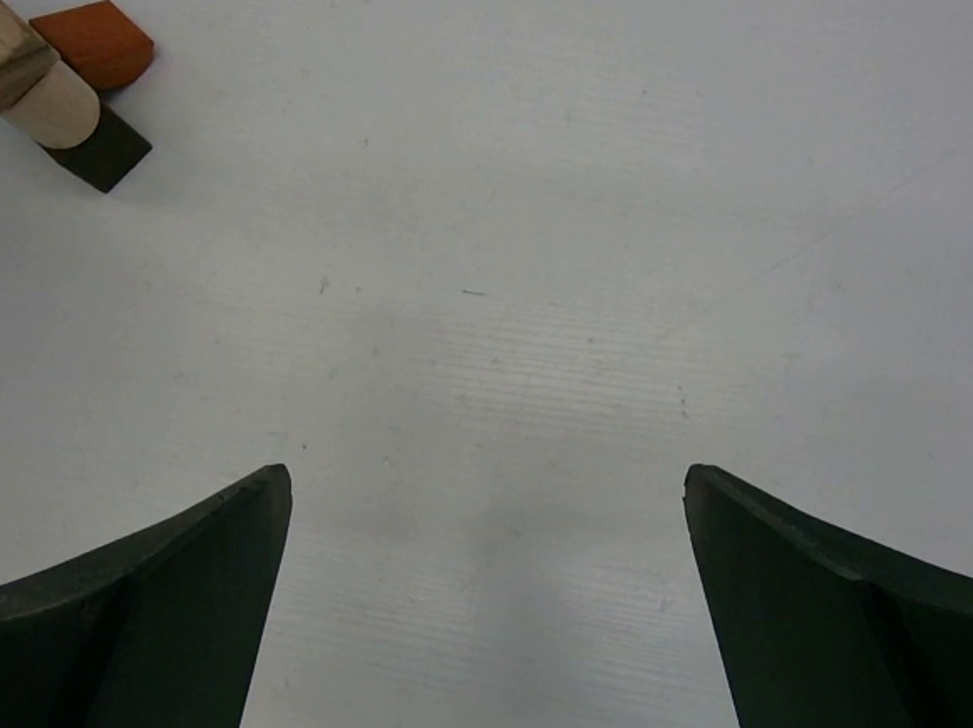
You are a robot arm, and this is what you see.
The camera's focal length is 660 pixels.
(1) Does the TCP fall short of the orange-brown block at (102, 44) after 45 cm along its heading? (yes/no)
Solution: no
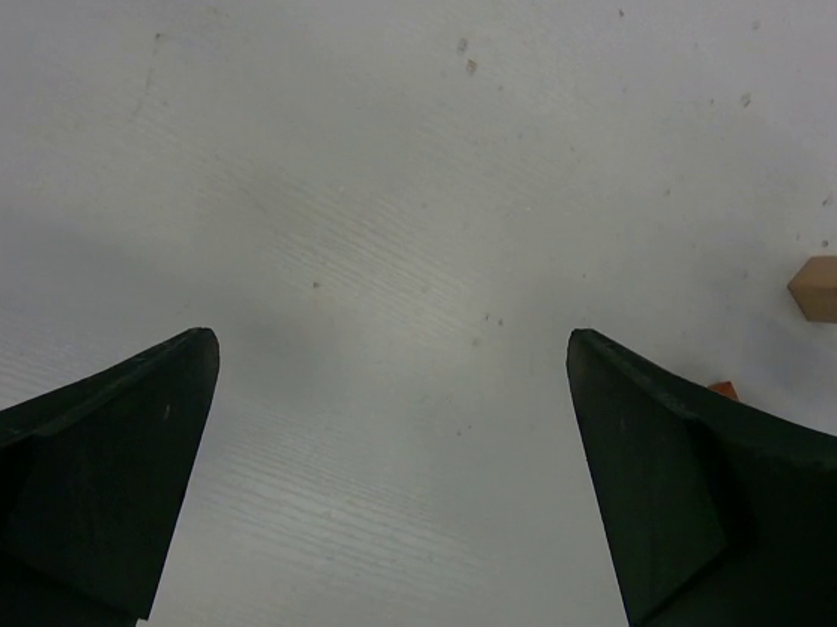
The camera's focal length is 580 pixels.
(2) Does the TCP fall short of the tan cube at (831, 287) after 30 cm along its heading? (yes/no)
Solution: no
